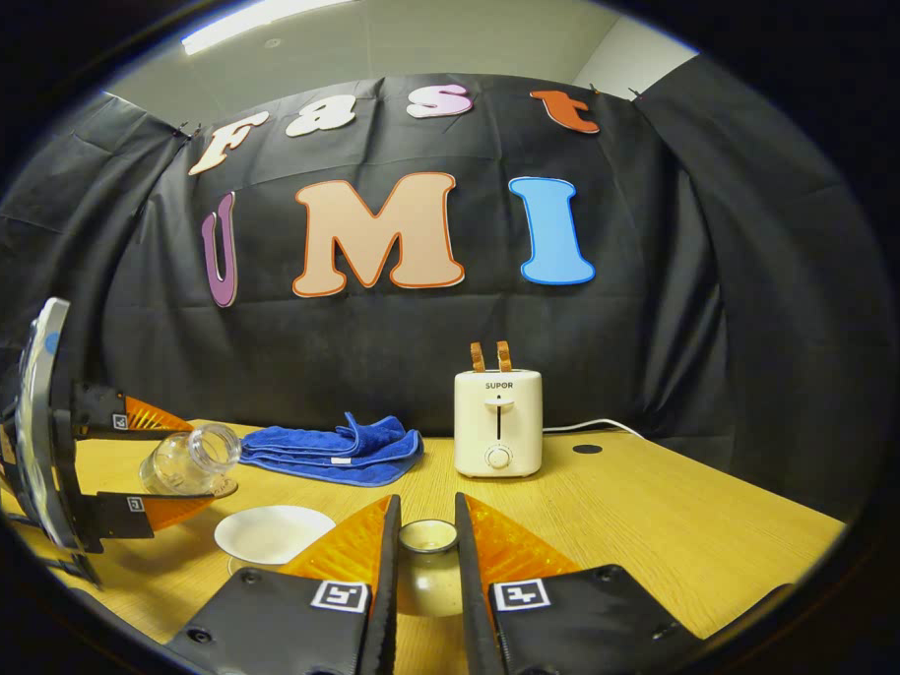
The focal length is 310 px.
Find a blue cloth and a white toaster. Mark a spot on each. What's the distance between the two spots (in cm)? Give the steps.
Blue cloth: at (362, 456), depth ≈ 50.8 cm
White toaster: at (497, 397), depth ≈ 41.4 cm
Difference in the image plane ≈ 24.4 cm
Depth difference = 50.8 - 41.4 = 9.4 cm
Distance = √(difference in the image plane² + depth difference²) = √(24.4² + 9.4²) = 26.1 cm
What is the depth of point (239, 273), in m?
0.678
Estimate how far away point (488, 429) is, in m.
0.418
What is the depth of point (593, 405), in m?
0.636
